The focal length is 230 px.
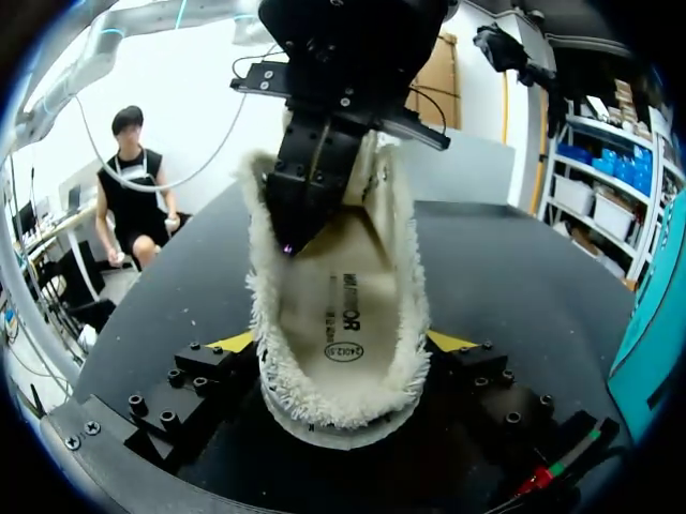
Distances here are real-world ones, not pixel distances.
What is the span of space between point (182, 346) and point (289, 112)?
158mm

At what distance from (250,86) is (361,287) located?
0.453 feet

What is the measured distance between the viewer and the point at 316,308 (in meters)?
0.118

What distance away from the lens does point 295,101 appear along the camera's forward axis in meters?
0.102

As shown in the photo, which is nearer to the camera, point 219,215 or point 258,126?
point 219,215

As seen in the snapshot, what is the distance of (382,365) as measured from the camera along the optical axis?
8.9 centimetres

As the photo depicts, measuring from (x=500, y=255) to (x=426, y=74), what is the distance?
1.618m

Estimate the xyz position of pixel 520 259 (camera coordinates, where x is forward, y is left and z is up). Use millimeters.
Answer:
(210, -211, -7)

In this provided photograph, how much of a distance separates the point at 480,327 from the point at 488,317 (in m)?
0.014

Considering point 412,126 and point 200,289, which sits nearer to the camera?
point 412,126

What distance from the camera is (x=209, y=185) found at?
1441 millimetres

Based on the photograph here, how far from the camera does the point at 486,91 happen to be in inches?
51.41

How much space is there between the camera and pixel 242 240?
0.244 metres

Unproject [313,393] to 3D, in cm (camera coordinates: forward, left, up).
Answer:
(6.8, 1.0, -4.9)

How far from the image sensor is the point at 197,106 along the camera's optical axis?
3.645ft

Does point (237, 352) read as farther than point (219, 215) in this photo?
No

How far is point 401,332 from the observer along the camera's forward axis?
8.0cm

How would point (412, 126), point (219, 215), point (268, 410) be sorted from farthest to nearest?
point (219, 215)
point (412, 126)
point (268, 410)

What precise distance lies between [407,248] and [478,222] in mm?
290

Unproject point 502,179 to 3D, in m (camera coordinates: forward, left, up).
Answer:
(0.388, -0.347, 0.163)

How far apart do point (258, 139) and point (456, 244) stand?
59.96 inches

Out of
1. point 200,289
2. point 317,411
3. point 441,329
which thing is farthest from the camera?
point 200,289

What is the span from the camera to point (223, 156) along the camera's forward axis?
135.9 centimetres
